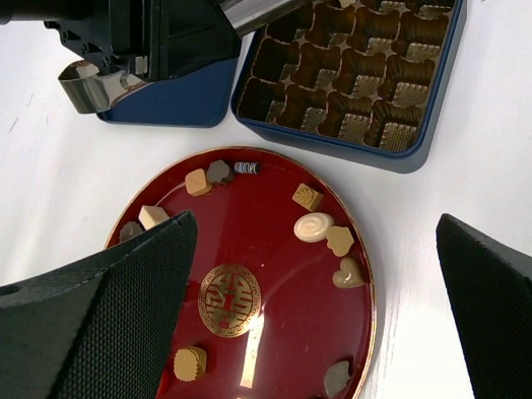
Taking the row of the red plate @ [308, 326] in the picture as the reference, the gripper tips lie above it.
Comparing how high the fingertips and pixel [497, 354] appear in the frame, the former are higher.
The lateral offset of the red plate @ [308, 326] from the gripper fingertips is 1.0cm to the left.
